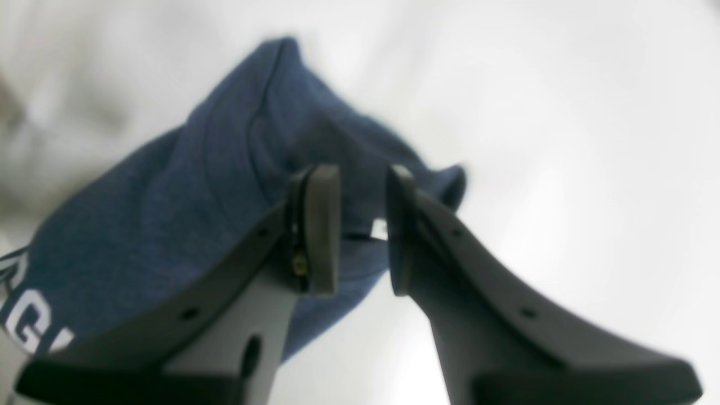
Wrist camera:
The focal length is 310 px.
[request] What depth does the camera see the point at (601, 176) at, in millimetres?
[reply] Roughly 228 millimetres from the viewpoint.
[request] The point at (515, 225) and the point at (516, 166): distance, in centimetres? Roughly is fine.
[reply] I get 4 centimetres.
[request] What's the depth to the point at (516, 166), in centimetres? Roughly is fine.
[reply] Close to 22 centimetres.
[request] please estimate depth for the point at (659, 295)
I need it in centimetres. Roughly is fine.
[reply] About 23 centimetres.
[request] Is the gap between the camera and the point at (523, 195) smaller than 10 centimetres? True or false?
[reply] false
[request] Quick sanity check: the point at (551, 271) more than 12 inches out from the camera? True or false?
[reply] false
